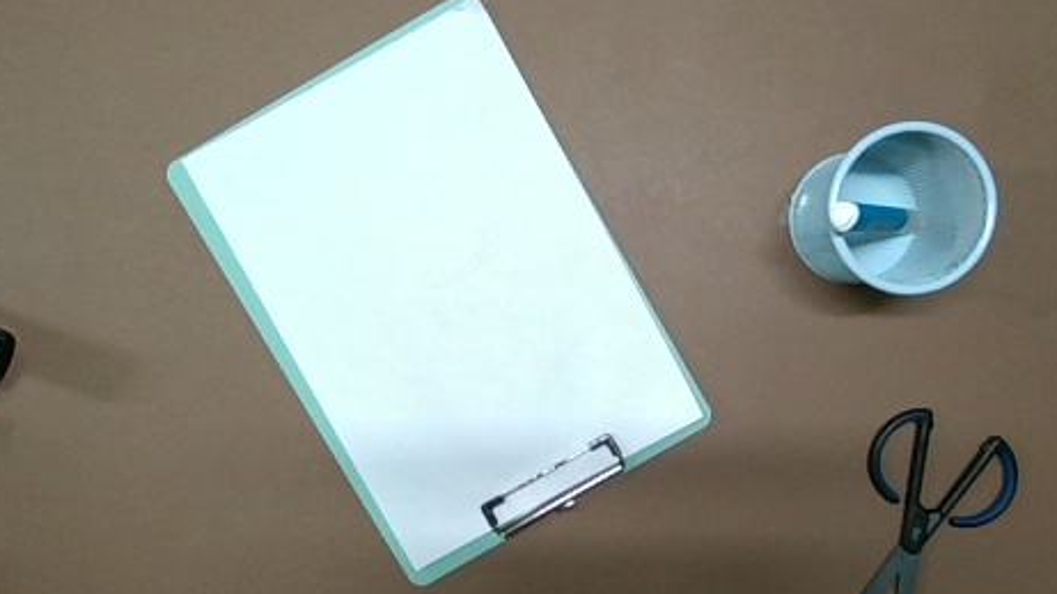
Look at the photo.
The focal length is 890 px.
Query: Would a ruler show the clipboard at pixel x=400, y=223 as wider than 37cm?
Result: no
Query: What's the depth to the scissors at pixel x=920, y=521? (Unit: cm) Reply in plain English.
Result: The camera sees the scissors at pixel x=920, y=521 at a depth of 57cm.
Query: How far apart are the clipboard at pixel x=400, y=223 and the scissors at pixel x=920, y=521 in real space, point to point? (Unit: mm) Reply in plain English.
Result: Going straight from the clipboard at pixel x=400, y=223 to the scissors at pixel x=920, y=521 covers 381mm.
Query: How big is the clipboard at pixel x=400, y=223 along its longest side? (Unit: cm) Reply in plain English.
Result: The maximum extent of the clipboard at pixel x=400, y=223 is roughly 31cm.
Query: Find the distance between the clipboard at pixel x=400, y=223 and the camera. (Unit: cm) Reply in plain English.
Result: Looking through the camera, the clipboard at pixel x=400, y=223 is about 55cm away.
